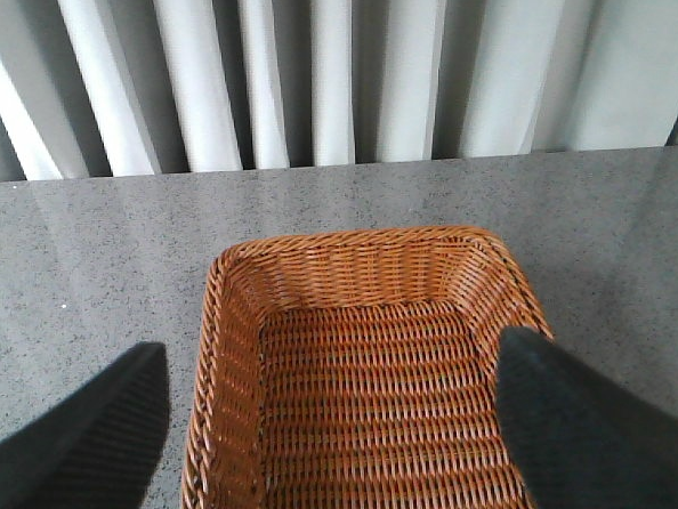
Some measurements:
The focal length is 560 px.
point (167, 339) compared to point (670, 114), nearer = point (167, 339)
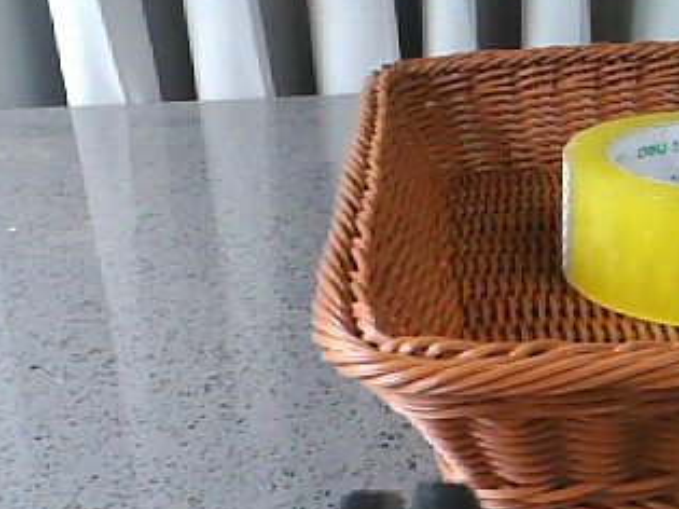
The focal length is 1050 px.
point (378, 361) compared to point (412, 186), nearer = point (378, 361)
